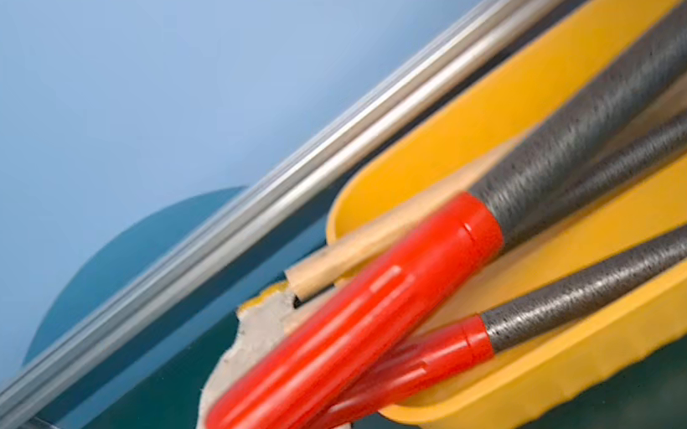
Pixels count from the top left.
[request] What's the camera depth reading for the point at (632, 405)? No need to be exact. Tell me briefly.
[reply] Depth: 27 cm.
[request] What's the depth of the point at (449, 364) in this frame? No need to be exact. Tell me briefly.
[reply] It's about 25 cm away.
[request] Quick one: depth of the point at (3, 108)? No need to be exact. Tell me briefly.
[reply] 49 cm or so.
